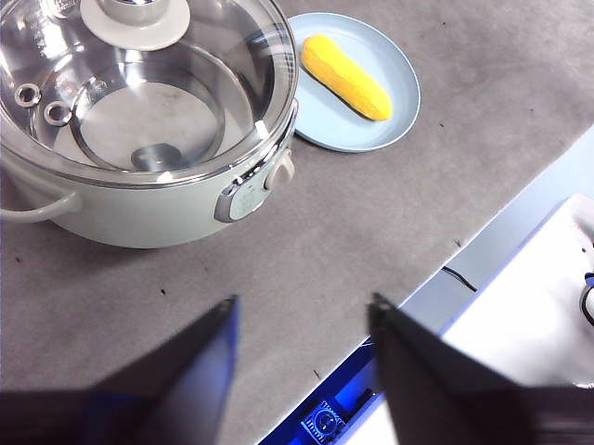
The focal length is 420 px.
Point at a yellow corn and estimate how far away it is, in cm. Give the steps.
Position in the image: (325, 59)
Endpoints: (304, 40), (386, 118)
Span in the image = sqrt((386 - 304)^2 + (118 - 40)^2) = 113 px
Physical span: about 13.2 cm
Depth = focal length * physical span / span in the image = 420 * 13.2 / 113 = 49.1 cm
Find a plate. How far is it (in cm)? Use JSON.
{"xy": [329, 122], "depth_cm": 49.0}
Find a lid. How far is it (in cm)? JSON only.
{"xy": [114, 104], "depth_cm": 39.6}
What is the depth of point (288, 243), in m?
0.43
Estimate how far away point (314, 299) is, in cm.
41.1
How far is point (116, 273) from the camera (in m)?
0.38
